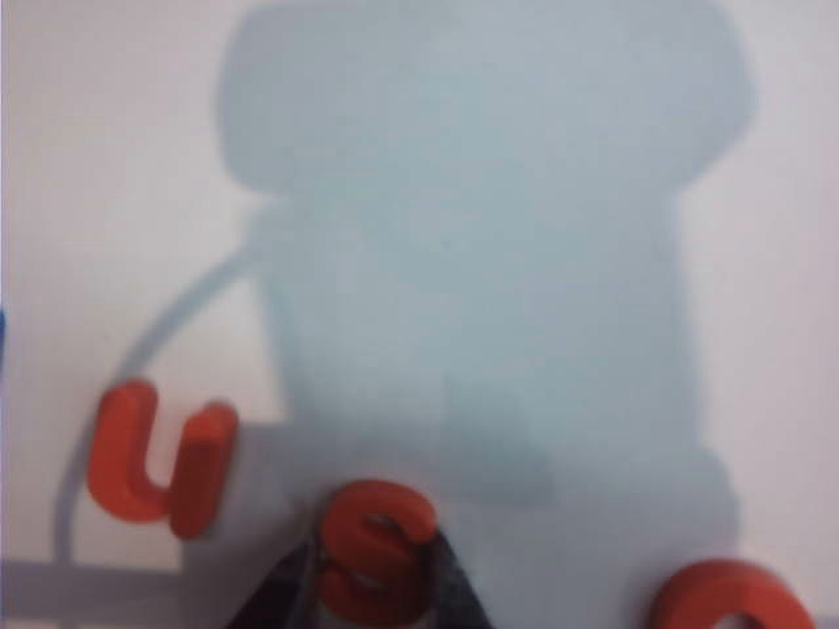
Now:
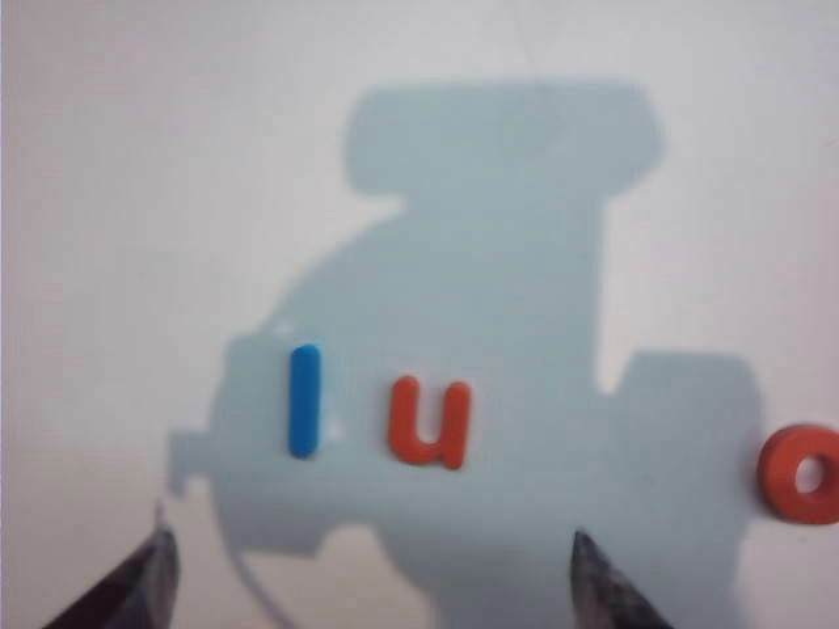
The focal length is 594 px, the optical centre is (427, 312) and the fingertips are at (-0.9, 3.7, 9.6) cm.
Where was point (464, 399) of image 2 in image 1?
[219, 432]
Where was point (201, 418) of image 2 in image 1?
out of view
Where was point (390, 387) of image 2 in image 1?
[100, 395]
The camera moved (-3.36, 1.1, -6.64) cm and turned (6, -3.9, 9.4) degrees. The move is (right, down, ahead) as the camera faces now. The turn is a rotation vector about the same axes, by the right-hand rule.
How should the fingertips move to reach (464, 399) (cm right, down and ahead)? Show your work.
Same point in image 1: (219, 432)
Lens distortion: small
Without the rotation = (219, 432) rotated by (-6, 3.9, -9.4) degrees = (285, 525)
Parallax in x = 285 - 464 = -179 px
Pixels from centre = 285 - 427 = -142 px
Depth = (focal length · move right - pixels from centre · move ahead) / parallax = (594 · (-3.36) - (-142) · (-6.64)) / (-179) = (-1995.84 - 942.88) / (-179) = -2938.72 / (-179) = 16.4 cm
Right of the camera = (x - centre x) · depth / focal length = (464 - 427) · 16.4 / 594 = 1.0 cm
Down from the camera = (y - centre y) · depth / focal length = (399 - 312) · 16.4 / 594 = 2.4 cm
From the fingertips = (right, down, depth) - fingertips = (1.0, 2.4, 16.4) - (-0.9, 3.7, 9.6) = (1.9, -1.3, 6.8) cm
Between the fingers? no
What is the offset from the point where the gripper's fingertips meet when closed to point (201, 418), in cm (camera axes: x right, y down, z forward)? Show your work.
Same point in image 1: out of view, so can't triangulate
Depth by eye ≈ 17.8 cm
Right of the camera = (x - centre x) · depth / focal length = (201 - 427) · 17.8 / 594 = -6.8 cm
Down from the camera = (y - centre y) · depth / focal length = (418 - 312) · 17.8 / 594 = 3.2 cm
From the fingertips = (right, down, depth) - fingertips = (-6.8, 3.2, 17.8) - (-0.9, 3.7, 9.6) = (-5.9, -0.5, 8.2) cm
Between the fingers? no
